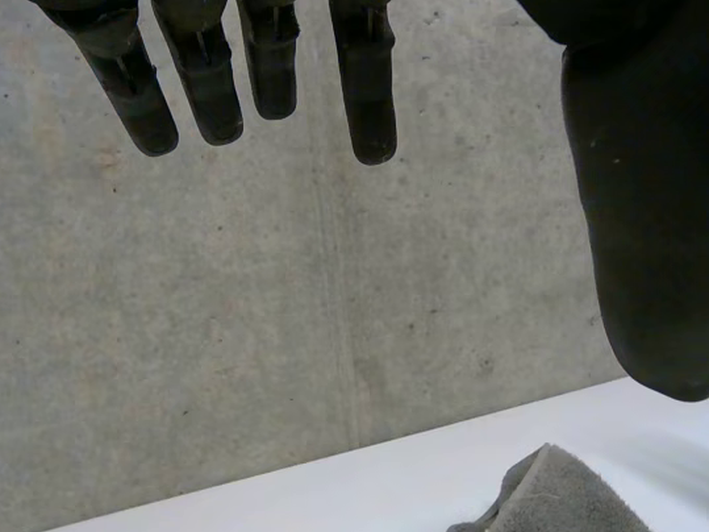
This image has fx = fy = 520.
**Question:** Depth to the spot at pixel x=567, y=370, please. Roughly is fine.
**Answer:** 80 centimetres

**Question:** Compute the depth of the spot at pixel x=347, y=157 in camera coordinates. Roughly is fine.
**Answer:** 68 centimetres

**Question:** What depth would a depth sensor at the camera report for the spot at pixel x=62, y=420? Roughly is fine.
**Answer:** 59 centimetres

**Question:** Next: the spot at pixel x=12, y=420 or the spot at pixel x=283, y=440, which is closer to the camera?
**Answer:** the spot at pixel x=12, y=420

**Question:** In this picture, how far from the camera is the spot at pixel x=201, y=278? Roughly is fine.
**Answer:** 63 centimetres

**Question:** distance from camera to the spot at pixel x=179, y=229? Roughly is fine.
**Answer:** 62 centimetres

